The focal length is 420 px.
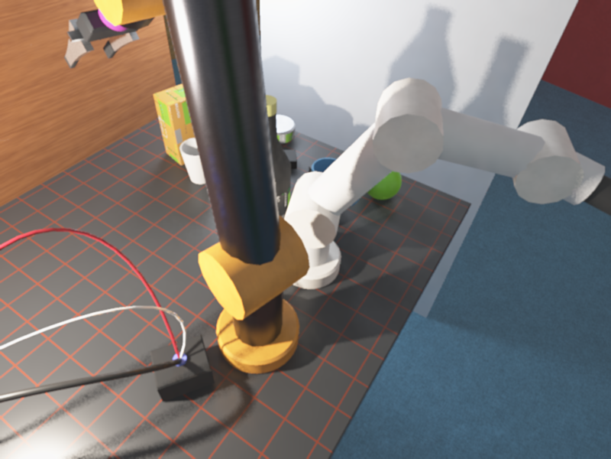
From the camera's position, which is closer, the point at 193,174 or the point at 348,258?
the point at 348,258

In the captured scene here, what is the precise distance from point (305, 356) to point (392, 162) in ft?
1.07

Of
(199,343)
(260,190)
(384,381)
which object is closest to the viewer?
(260,190)

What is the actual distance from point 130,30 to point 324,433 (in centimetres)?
61.9

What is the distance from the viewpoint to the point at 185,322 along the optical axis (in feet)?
2.24

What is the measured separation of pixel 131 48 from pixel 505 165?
3.145ft

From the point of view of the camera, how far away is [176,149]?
0.93m

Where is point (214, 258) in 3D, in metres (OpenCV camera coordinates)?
(-0.105, 0.034, 0.483)

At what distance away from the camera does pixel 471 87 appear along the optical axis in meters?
1.06

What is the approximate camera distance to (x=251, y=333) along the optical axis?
1.940 ft

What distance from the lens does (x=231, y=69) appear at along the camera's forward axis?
345mm

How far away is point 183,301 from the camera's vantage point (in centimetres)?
71.0

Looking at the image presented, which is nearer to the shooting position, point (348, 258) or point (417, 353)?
point (348, 258)

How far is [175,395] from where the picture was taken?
59.1 centimetres

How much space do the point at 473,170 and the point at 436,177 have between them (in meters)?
0.11

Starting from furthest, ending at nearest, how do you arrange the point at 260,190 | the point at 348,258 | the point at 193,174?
1. the point at 193,174
2. the point at 348,258
3. the point at 260,190

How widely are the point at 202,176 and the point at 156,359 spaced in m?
0.43

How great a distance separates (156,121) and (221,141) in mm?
786

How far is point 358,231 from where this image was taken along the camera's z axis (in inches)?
33.22

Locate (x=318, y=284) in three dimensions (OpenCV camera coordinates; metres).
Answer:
(0.023, 0.095, 0.729)

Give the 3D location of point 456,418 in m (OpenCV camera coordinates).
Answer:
(0.515, 0.645, 1.430)

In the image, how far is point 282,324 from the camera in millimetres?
648

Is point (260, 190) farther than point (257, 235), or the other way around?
point (257, 235)
